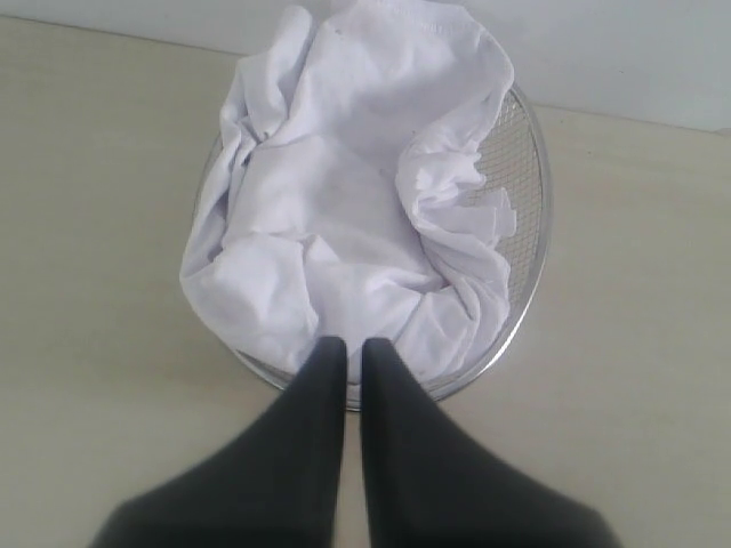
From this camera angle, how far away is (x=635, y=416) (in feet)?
1.21

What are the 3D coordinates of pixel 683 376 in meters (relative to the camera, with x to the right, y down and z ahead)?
(0.220, 0.088, 0.391)

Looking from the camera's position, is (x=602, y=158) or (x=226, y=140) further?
(x=602, y=158)

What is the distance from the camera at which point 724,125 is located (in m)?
0.53

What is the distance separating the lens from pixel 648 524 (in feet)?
1.09

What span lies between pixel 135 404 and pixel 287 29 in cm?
25.1

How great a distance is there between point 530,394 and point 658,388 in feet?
0.30

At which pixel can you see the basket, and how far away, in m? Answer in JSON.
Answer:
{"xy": [528, 206], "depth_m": 0.392}

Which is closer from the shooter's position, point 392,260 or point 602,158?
point 392,260

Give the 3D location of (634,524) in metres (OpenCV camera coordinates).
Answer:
(0.159, 0.161, 0.332)

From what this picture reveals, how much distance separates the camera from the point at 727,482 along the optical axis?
1.162 feet

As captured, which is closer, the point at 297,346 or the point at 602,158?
the point at 297,346

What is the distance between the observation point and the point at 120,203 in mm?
399

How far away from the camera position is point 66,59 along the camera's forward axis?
1.537ft

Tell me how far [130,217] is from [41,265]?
62 millimetres

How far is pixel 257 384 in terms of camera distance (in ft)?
1.12

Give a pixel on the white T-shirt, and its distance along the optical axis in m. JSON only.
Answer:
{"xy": [344, 218], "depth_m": 0.341}

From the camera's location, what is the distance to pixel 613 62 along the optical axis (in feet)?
1.57

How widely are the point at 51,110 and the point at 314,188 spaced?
23.7cm
